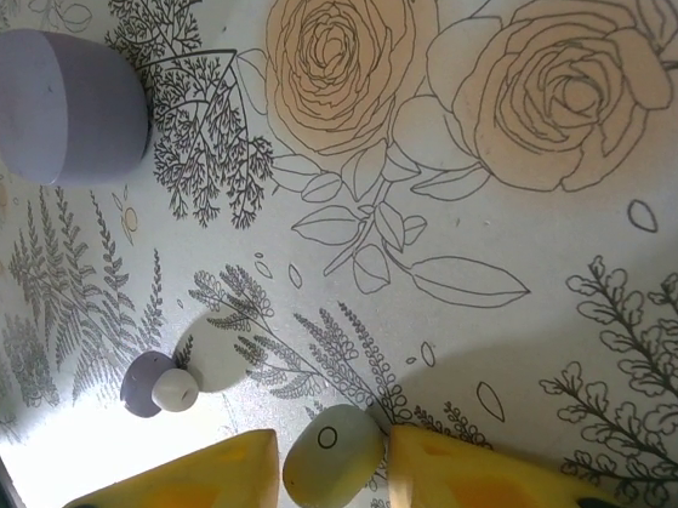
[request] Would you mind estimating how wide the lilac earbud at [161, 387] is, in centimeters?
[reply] 2.0 cm.
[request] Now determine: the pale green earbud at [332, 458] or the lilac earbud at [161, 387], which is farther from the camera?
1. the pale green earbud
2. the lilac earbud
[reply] 2.
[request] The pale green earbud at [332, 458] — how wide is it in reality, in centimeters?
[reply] 2.1 cm.
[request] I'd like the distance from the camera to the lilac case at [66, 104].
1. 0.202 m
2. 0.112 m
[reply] 2.
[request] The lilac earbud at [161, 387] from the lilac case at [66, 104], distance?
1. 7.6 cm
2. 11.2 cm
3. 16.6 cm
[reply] 1.
